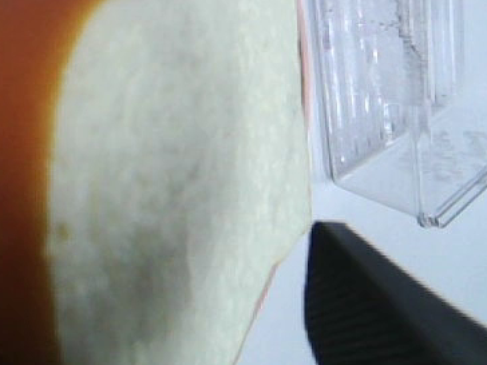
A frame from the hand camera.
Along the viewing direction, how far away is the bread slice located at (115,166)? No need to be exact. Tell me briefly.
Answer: I'd say 84 mm.
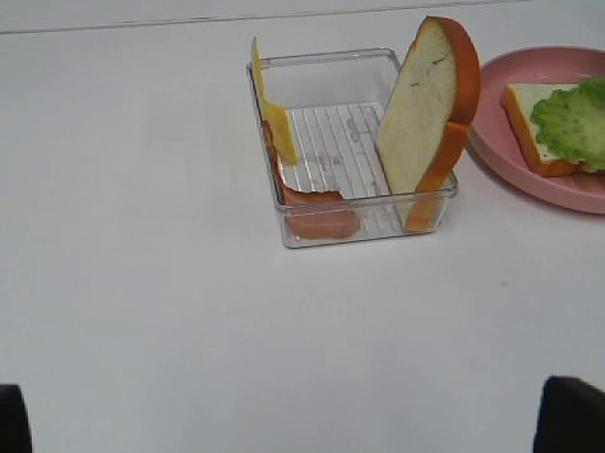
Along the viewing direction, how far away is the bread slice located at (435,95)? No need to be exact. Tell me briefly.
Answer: I'd say 436 mm.
